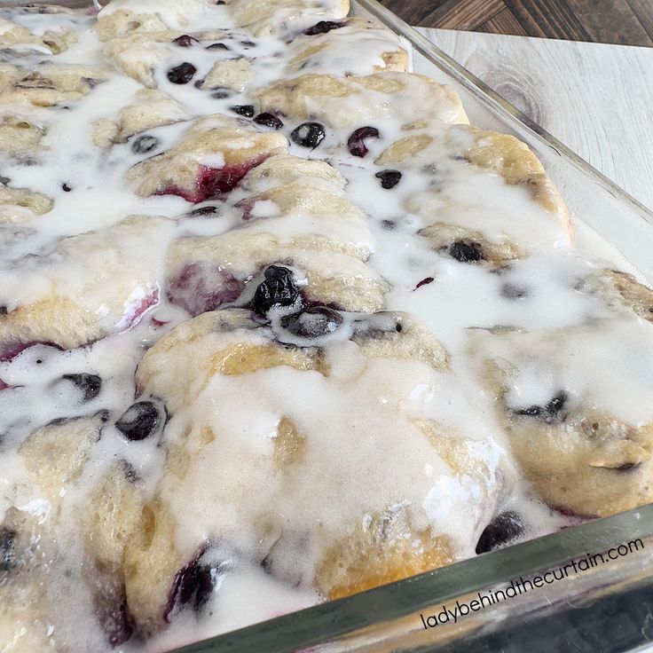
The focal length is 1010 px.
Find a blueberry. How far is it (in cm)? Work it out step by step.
Position in the image: (312, 322)
Endpoints: (281, 325), (342, 319)
Size in the image = √((342 − 281)² + (325 − 319)²) = 61 px
Actual size ≈ 1.3 cm
Depth = focal length × actual size / size in the image = 1010 × 1.3 / 61 = 21.5 cm
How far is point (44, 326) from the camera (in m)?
0.213
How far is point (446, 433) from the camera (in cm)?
19.3
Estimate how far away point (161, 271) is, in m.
0.224
